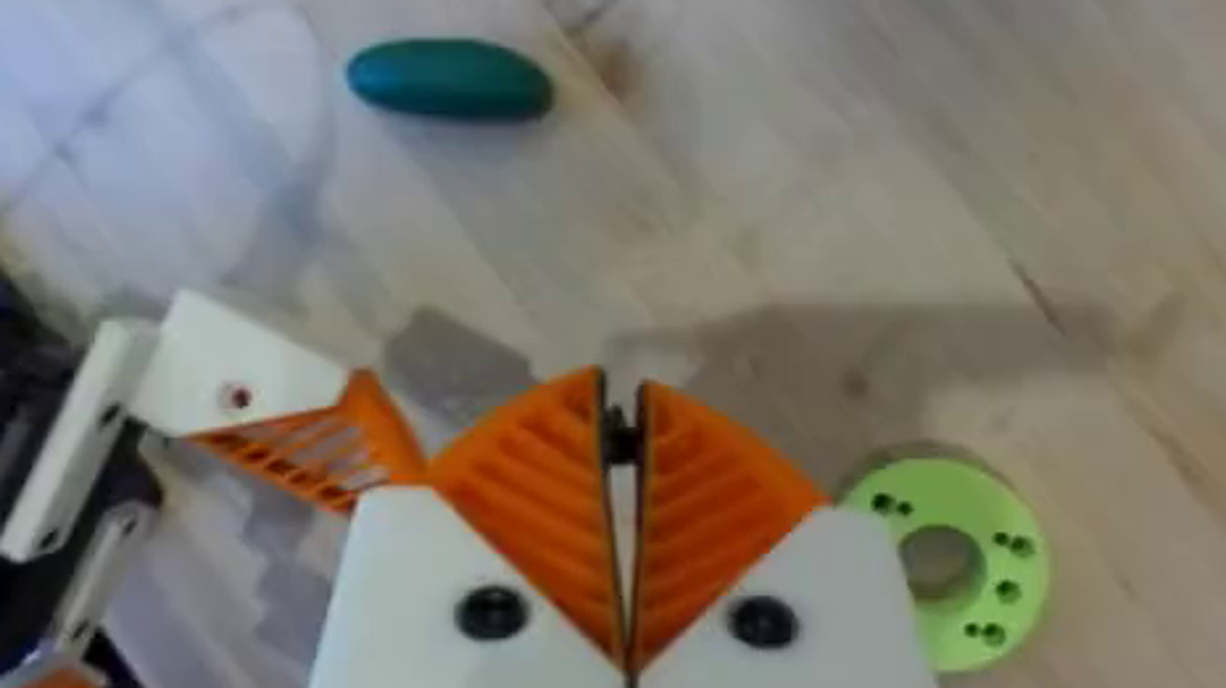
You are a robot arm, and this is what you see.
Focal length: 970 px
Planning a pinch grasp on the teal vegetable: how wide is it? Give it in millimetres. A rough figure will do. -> Approximately 32 mm.
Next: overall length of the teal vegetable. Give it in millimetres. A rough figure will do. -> It's 88 mm long.
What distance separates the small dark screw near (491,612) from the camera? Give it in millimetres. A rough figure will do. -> It's roughly 139 mm from the lens.
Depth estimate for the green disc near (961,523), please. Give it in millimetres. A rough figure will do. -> 401 mm, roughly.
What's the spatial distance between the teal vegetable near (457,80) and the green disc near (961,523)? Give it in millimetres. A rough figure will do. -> I get 282 mm.
